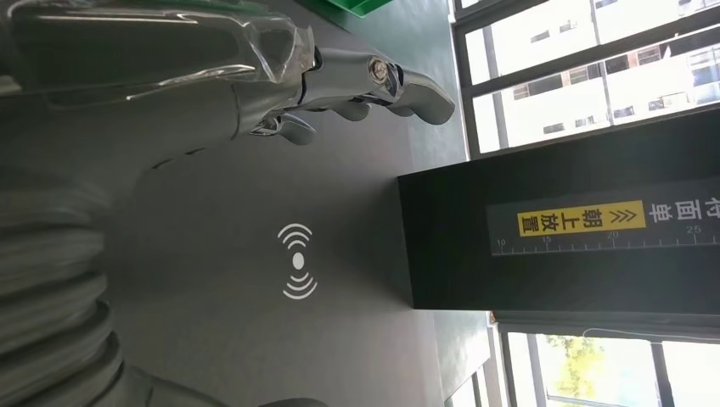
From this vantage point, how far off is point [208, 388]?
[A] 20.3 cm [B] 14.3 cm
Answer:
[A] 20.3 cm
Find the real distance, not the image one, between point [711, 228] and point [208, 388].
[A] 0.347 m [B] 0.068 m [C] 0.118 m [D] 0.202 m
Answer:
[A] 0.347 m
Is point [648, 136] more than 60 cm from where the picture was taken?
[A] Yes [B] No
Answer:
[B] No
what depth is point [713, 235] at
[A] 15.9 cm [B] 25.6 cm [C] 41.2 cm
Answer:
[B] 25.6 cm
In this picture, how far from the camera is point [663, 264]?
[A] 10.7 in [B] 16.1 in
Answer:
[A] 10.7 in
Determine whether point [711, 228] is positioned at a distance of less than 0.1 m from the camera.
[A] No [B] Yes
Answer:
[A] No
